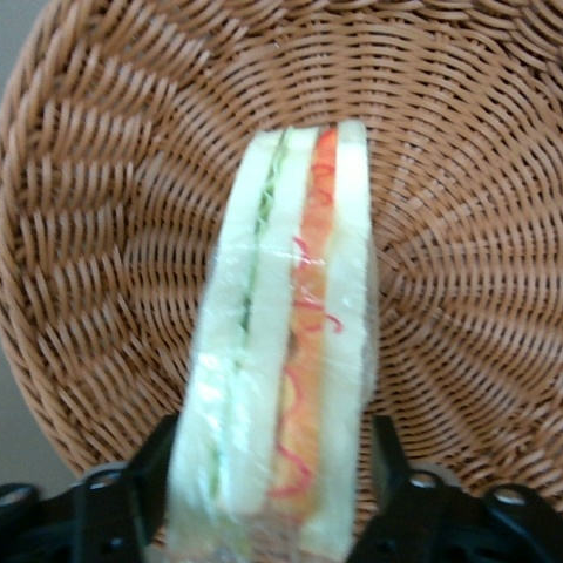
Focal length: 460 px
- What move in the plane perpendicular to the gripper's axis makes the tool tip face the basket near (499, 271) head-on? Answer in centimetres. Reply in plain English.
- The end effector points straight at the basket near (499, 271) after shifting 9 centimeters right and 5 centimeters up.
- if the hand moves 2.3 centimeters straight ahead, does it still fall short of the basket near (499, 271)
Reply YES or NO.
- YES.
